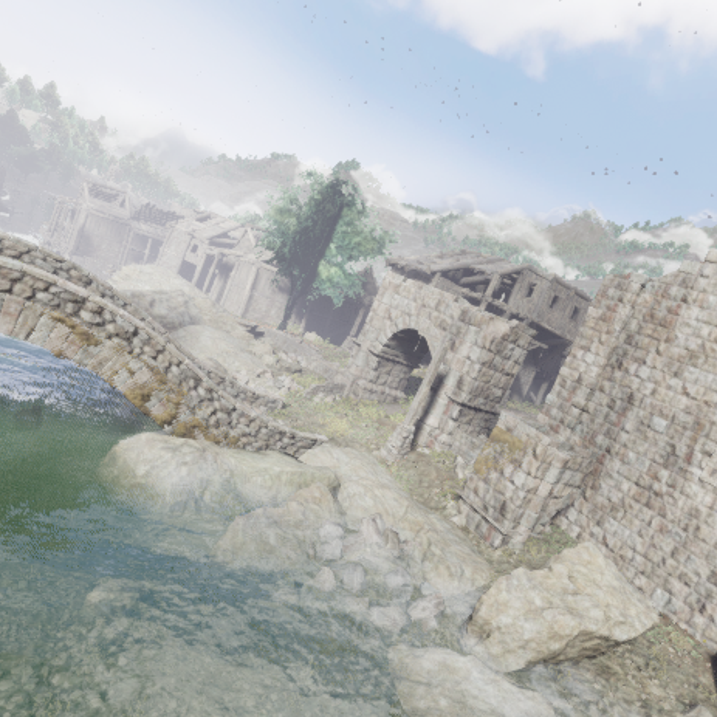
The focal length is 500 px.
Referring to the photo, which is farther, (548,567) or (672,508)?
(672,508)

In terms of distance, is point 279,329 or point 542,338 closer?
point 542,338

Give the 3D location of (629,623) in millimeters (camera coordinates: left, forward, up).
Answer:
(-5985, 10194, -5855)

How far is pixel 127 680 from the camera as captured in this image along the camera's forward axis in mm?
8029

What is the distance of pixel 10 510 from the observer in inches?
444

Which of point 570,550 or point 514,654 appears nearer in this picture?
point 514,654

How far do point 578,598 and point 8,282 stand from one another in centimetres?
1447

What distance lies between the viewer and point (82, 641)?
8516 millimetres

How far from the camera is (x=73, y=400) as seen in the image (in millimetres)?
18015

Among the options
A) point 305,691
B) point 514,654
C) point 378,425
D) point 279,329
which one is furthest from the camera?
point 279,329

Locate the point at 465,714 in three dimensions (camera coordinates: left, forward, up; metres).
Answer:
(-1.93, 8.39, -6.45)

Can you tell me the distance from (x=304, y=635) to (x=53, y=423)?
10.8 m

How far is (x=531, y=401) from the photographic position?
3849 centimetres

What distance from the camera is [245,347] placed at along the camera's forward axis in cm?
2996

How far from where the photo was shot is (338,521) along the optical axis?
556 inches

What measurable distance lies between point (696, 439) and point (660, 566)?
144 inches

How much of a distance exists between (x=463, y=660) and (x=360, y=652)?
2.13 metres

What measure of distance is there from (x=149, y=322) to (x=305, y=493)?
8.06m

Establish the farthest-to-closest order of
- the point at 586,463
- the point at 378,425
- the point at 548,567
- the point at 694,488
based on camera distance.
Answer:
the point at 378,425, the point at 586,463, the point at 694,488, the point at 548,567

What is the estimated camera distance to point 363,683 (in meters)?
9.05

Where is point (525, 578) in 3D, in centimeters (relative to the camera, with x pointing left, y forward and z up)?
(-375, 1053, -493)

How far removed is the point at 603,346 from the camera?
15664 millimetres

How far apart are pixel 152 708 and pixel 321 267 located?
116ft
